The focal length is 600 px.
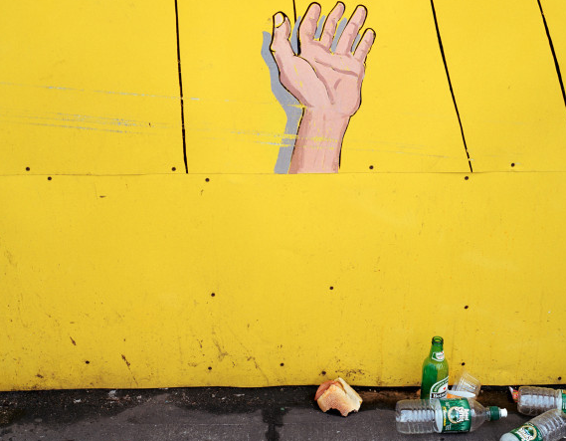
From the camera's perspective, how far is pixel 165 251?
2.44 metres

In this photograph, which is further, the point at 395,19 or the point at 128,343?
the point at 128,343

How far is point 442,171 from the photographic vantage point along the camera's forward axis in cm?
229

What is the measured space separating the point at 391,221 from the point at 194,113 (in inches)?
34.4

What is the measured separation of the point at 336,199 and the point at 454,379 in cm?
95

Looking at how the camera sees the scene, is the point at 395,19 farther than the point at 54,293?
No

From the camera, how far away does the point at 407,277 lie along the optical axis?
8.00ft

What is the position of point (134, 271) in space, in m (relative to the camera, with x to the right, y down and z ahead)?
(-0.59, 0.20, 2.47)

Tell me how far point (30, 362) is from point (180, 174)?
3.40 ft

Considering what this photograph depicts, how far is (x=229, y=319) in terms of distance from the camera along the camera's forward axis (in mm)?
2522

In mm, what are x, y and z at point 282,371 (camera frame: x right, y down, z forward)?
(0, 632, 2595)

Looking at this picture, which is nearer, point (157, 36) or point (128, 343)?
point (157, 36)

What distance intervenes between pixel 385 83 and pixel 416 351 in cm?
113

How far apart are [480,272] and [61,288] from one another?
1699 millimetres

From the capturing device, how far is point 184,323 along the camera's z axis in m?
2.53

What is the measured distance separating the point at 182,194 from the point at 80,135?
44 centimetres

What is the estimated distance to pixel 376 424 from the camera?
7.94 ft

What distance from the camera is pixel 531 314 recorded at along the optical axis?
2.47 metres

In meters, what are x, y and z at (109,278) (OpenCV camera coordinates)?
(-0.69, 0.23, 2.48)

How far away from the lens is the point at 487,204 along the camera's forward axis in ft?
7.64

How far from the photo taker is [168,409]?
254 centimetres
